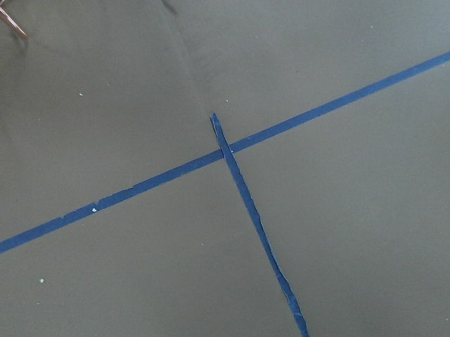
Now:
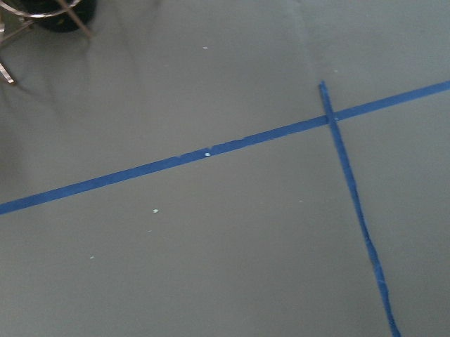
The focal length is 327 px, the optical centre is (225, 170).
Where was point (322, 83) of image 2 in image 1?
[213, 115]
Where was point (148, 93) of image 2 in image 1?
[16, 151]
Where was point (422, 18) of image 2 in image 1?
[312, 34]
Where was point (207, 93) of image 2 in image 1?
[85, 142]
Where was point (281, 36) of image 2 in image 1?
[162, 70]
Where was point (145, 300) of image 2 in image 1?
out of view
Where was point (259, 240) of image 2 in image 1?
[163, 292]
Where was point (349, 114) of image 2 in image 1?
[245, 144]
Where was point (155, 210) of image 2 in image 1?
[42, 280]
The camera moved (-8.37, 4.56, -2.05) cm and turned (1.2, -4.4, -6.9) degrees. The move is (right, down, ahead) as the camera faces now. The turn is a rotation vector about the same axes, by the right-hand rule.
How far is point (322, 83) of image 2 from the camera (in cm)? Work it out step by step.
Match in image 1: (213, 115)
Lens distortion: small
Corrected for the turn = (213, 115) rotated by (-1.2, 4.4, 6.9) degrees = (244, 122)
Shift in x = 244 - 322 = -78 px
Pixels from centre = 244 - 225 = 19 px
Depth = (focal length * move right - pixels from centre * move ahead) / shift = (327 * (-8.37) - 19 * (-2.05)) / (-78) = (-2736.99 - (-38.95)) / (-78) = -2698.04 / (-78) = 34.6 cm
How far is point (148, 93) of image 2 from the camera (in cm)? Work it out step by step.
Match in image 1: (16, 151)
Lens distortion: small
Corrected for the turn = (16, 151) rotated by (-1.2, 4.4, 6.9) degrees = (53, 136)
Shift in x = 53 - 148 = -95 px
Pixels from centre = 53 - 225 = -172 px
Depth = (focal length * move right - pixels from centre * move ahead) / shift = (327 * (-8.37) - (-172) * (-2.05)) / (-95) = (-2736.99 - 352.6) / (-95) = -3089.59 / (-95) = 32.5 cm
